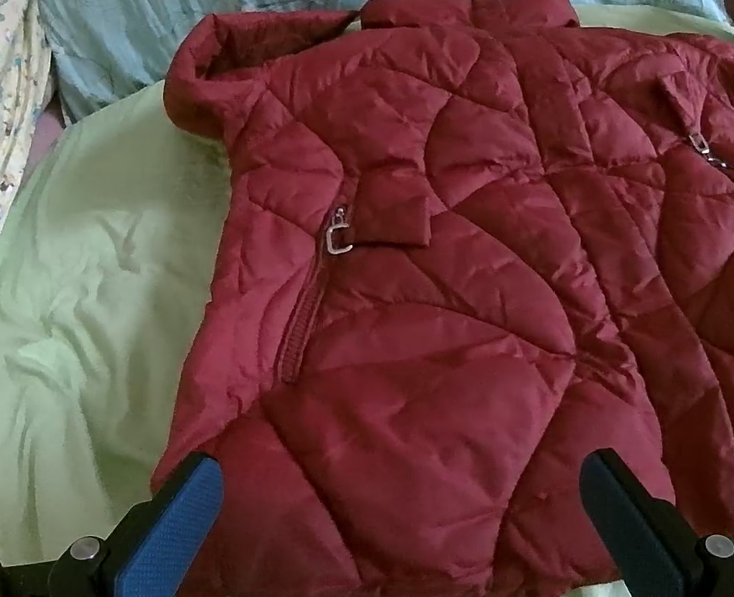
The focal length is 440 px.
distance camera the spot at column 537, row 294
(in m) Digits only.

0.275

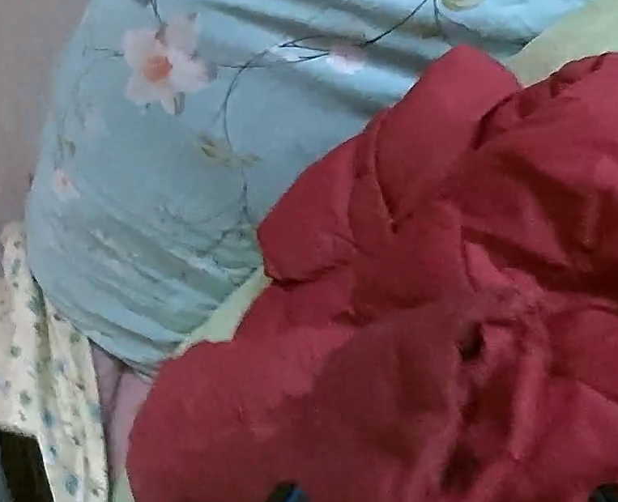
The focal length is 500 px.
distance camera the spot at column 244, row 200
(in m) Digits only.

0.553

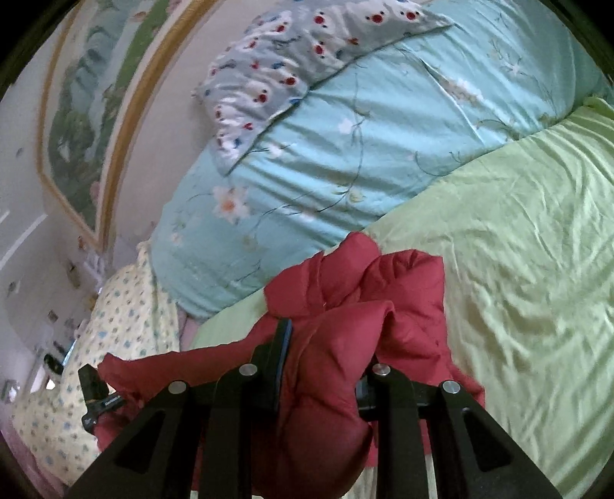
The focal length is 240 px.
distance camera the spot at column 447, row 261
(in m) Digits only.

0.314

